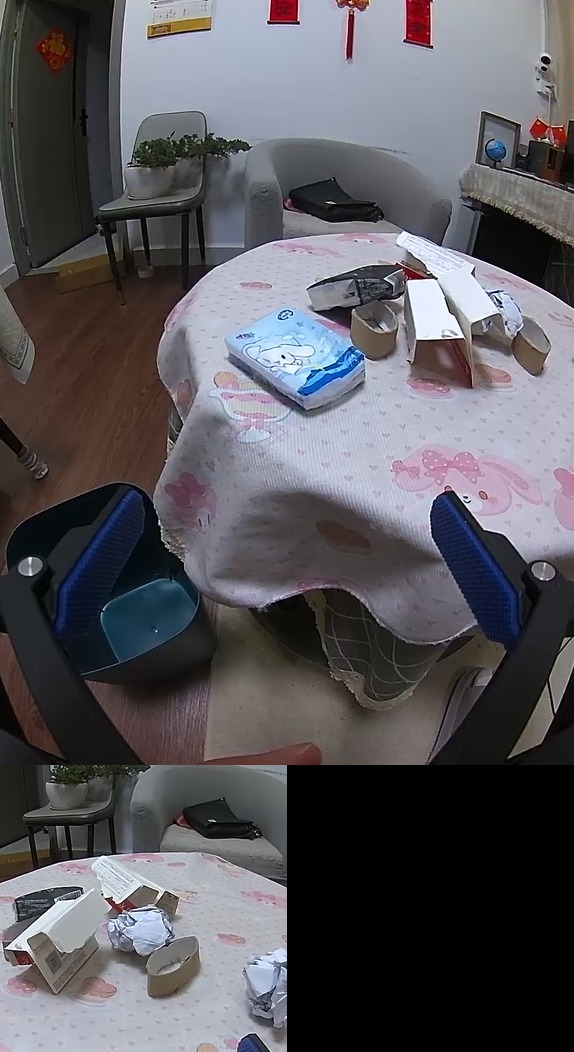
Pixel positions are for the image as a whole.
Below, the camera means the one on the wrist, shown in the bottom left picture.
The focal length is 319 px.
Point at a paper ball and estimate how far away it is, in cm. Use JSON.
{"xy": [140, 930], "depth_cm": 25.9}
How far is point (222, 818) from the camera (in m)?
1.25
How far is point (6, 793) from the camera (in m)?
2.50
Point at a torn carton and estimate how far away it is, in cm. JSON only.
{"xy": [64, 940], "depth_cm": 22.9}
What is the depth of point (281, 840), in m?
1.05
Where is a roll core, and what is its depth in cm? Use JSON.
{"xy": [173, 967], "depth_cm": 23.6}
